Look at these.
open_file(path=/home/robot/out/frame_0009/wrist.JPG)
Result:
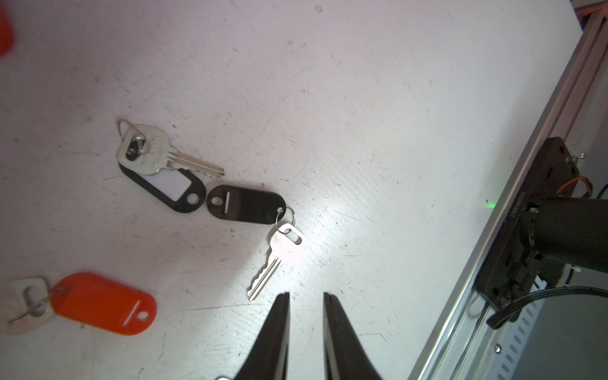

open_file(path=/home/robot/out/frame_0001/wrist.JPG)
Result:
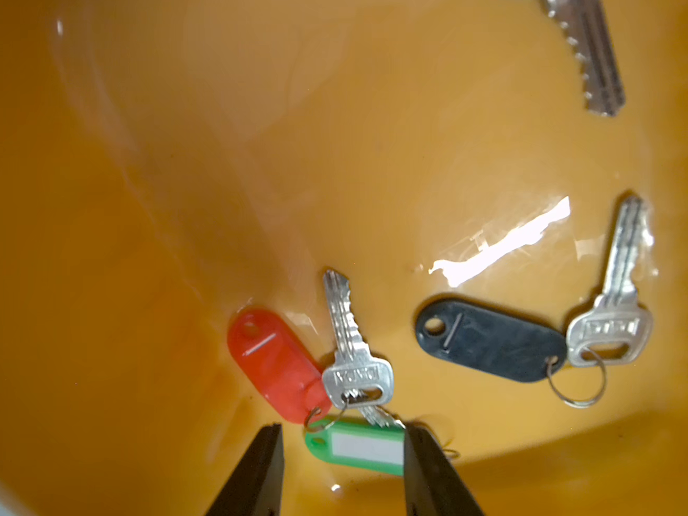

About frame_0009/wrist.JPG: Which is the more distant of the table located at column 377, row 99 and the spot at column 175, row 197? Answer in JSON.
{"answer": "table located at column 377, row 99"}
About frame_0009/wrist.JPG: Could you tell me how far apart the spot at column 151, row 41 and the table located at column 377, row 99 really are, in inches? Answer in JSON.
{"answer_in": 6.1}
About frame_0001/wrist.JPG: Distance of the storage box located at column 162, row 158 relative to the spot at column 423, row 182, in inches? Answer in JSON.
{"answer_in": 2.9}
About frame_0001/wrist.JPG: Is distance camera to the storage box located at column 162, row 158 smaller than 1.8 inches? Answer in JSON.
{"answer": false}
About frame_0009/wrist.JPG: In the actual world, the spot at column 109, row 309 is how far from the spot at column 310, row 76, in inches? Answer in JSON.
{"answer_in": 7.0}
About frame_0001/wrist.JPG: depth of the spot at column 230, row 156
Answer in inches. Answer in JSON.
{"answer_in": 3.9}
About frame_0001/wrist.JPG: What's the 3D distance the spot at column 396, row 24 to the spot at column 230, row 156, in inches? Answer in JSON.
{"answer_in": 2.1}
